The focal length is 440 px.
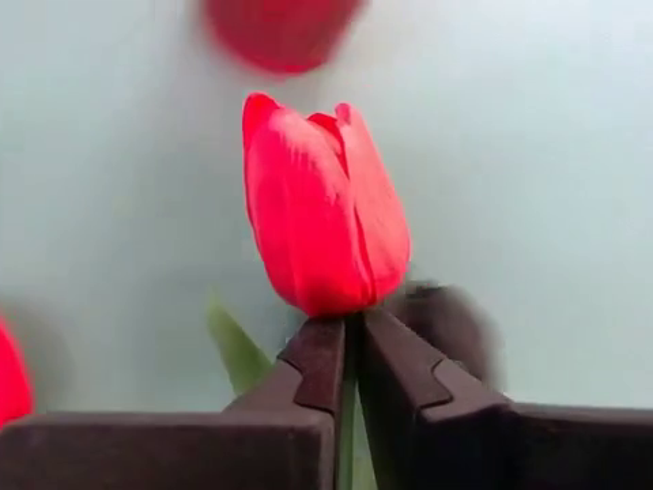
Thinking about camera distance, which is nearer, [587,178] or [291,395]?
[291,395]

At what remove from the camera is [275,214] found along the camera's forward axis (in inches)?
3.49

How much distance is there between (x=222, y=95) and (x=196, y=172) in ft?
0.095

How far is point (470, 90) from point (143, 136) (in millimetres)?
127

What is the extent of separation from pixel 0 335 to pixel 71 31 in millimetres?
98

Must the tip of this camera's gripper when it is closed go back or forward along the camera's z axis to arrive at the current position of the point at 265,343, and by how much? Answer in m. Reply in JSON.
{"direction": "forward", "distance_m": 0.041}

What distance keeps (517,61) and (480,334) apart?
0.374 ft

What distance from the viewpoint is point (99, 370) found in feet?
0.447

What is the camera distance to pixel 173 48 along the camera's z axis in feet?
0.492

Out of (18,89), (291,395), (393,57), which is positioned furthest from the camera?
(393,57)

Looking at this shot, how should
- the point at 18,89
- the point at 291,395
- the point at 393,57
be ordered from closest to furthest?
the point at 291,395 → the point at 18,89 → the point at 393,57

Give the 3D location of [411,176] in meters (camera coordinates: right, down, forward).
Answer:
(0.033, -0.026, 0.171)

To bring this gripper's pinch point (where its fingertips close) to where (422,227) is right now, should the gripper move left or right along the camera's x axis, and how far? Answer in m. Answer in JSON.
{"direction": "right", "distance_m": 0.031}

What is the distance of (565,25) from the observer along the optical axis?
19.4cm

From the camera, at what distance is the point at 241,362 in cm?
14.8

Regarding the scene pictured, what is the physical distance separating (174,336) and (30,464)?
0.371ft

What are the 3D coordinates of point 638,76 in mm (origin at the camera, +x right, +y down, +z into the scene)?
(140, -76, 203)

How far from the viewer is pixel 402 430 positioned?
67 mm

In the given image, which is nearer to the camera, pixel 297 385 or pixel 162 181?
pixel 297 385

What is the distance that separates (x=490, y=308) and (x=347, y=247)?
0.365 ft

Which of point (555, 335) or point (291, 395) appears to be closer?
point (291, 395)

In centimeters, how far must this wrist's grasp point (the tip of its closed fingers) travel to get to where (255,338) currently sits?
5.2

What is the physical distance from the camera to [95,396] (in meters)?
0.135

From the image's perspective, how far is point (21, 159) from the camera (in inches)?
5.29

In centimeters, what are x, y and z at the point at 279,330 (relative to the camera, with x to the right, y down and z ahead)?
(-1.6, 3.0, 15.3)

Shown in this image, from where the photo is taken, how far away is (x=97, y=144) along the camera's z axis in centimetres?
14.2

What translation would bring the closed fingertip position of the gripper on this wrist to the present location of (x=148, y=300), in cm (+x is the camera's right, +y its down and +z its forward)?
(-6.4, -0.2, 3.3)
